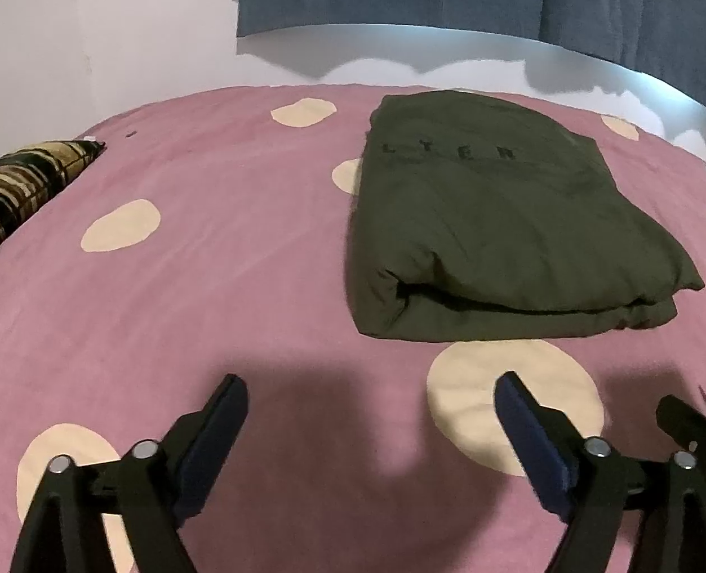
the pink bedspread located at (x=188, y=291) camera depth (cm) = 24.8
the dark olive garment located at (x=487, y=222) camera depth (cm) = 19.8
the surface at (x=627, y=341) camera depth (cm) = 19.5
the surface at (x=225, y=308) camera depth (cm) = 23.4
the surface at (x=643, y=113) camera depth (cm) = 62.7
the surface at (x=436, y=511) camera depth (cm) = 13.5
